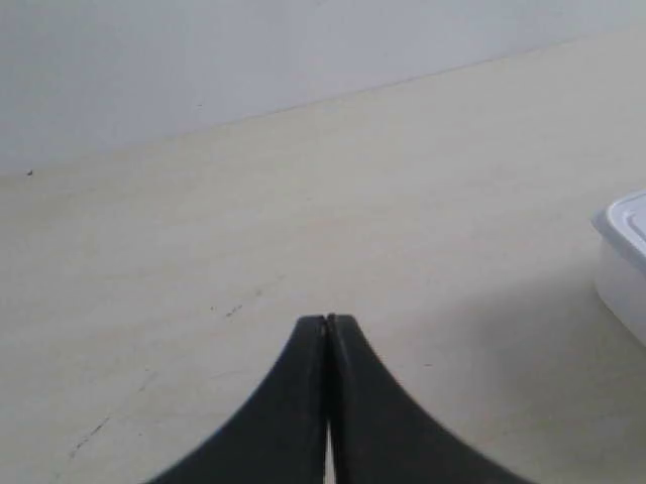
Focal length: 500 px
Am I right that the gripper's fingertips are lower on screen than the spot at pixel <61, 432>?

No

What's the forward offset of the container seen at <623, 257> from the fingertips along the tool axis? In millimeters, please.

Roughly 160 millimeters

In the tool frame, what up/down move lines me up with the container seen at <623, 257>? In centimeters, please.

Down 4.9 centimeters

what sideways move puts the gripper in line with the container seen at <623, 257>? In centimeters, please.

Right 17.1 centimeters

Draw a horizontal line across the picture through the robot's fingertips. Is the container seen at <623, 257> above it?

Yes

